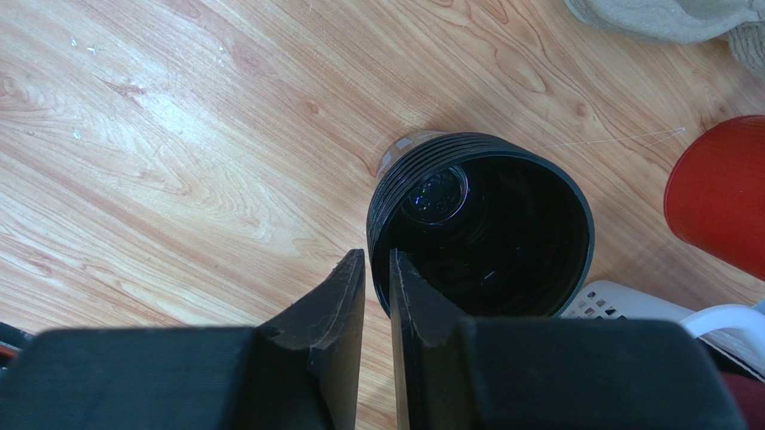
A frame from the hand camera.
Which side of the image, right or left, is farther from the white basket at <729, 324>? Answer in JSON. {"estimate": "left"}
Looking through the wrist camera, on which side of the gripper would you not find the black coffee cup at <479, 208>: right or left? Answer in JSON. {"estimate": "left"}
